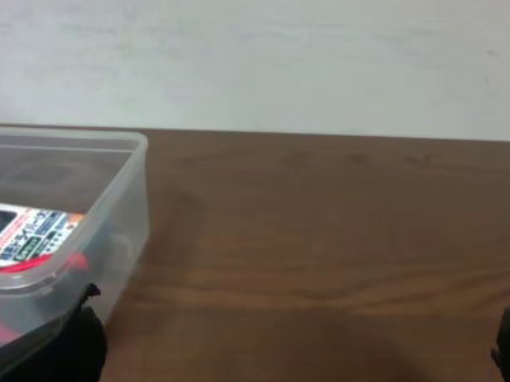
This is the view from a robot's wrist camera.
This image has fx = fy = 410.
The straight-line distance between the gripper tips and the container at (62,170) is 350 mm.
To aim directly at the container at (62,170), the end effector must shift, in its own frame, down.
